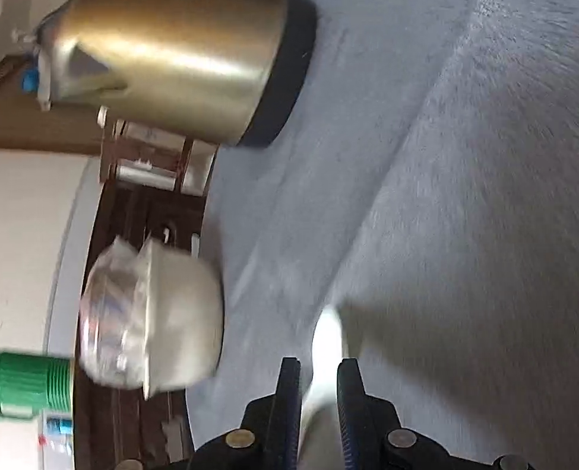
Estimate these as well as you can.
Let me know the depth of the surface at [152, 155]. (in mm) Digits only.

1428

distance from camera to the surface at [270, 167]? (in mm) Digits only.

288

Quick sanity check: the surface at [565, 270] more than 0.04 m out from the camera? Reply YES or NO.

YES

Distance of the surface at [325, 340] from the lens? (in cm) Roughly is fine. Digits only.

17

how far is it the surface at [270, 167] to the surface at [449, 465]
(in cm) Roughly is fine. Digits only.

26

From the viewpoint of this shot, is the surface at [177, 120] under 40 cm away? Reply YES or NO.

YES

